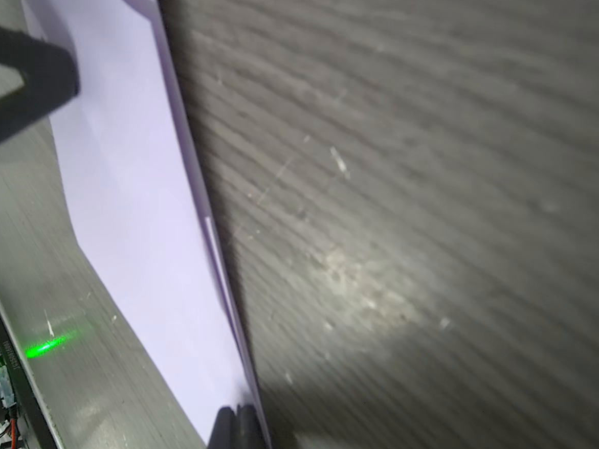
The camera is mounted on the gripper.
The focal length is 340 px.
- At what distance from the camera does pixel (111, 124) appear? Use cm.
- 9.5cm
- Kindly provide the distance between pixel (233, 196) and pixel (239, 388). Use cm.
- 4.9cm
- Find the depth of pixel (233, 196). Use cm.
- 8.0cm
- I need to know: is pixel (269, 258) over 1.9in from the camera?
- yes
